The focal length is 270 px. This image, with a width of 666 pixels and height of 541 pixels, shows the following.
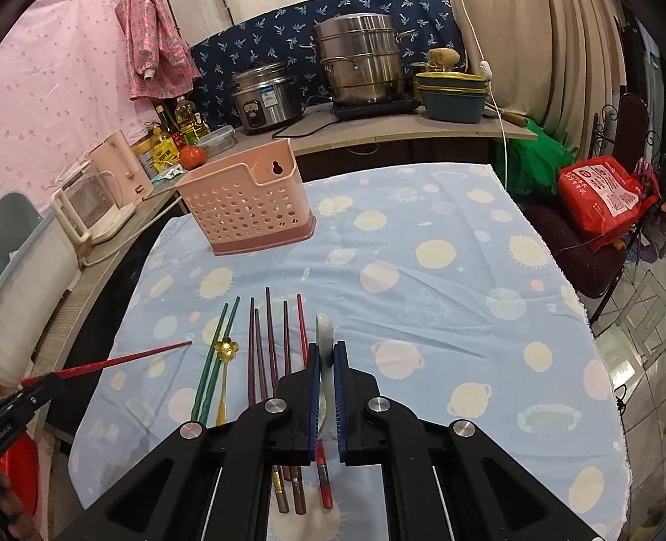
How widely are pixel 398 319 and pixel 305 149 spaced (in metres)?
0.554

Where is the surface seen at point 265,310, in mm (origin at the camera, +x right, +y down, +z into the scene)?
(-85, 50, 332)

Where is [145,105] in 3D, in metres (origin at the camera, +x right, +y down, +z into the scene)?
(-0.848, -0.773, 0.860)

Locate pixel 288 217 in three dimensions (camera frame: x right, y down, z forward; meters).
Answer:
(-0.066, -0.078, 0.397)

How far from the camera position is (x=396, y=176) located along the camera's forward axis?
50.6 cm

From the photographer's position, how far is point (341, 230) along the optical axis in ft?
1.358

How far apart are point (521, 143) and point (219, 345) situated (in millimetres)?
988

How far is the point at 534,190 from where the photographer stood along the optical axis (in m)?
0.735

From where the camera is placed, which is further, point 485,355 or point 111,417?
point 111,417

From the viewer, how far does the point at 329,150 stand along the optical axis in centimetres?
74.5

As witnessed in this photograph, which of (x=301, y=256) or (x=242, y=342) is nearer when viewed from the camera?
(x=242, y=342)

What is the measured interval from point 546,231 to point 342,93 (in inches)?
31.71

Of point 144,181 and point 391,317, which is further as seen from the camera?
point 144,181

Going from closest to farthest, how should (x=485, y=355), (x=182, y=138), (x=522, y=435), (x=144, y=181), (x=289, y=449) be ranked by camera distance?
1. (x=289, y=449)
2. (x=522, y=435)
3. (x=485, y=355)
4. (x=144, y=181)
5. (x=182, y=138)

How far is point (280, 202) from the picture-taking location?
37.8cm

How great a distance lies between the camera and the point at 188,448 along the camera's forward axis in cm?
4.9

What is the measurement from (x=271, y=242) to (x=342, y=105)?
0.658m

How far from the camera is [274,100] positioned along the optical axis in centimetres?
83.2

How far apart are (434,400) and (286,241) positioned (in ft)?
1.022

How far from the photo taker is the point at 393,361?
248 millimetres

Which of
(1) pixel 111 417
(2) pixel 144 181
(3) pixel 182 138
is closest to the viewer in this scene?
(1) pixel 111 417

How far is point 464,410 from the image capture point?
0.195 m

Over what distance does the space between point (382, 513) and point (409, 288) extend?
235mm
